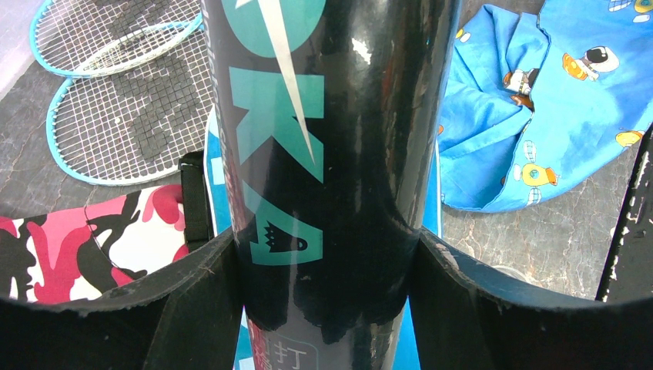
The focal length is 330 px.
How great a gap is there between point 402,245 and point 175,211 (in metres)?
0.291

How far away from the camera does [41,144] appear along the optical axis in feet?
1.277

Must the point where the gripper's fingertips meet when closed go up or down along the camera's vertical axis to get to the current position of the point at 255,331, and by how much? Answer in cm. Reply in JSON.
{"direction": "down", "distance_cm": 3.6}

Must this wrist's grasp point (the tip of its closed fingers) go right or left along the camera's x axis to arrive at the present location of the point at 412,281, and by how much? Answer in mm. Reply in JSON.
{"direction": "right", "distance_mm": 31}

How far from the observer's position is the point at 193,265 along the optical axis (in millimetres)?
93

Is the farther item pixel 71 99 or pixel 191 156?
pixel 71 99

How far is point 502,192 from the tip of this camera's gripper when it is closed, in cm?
22.9

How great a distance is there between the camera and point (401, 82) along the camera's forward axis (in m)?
0.075

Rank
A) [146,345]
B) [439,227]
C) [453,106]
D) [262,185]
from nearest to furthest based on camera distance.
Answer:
[146,345] < [262,185] < [439,227] < [453,106]

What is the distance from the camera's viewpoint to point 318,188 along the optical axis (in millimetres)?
84

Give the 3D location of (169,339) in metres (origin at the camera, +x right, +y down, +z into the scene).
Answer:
(-0.033, 0.032, 0.068)

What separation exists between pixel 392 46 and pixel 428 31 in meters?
0.010

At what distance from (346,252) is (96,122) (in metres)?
0.418

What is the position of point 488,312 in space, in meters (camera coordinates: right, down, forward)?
(0.031, 0.025, 0.065)

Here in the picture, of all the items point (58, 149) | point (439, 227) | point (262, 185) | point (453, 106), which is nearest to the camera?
point (262, 185)

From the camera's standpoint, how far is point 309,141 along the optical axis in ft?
0.256

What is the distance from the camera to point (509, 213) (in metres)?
0.347

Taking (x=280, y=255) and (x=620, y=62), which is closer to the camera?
(x=280, y=255)

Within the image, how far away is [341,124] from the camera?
0.076 metres

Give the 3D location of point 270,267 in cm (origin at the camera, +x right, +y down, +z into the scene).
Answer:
(-1.8, 2.5, 10.0)

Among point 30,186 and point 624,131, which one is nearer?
point 624,131

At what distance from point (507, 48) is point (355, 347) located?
1.253 ft

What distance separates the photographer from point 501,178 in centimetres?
34.6

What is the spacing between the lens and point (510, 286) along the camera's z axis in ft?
0.254

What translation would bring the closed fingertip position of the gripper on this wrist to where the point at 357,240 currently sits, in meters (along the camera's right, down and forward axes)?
(0.009, -0.003, -0.057)

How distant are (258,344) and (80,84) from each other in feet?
1.431

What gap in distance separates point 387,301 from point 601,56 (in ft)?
1.425
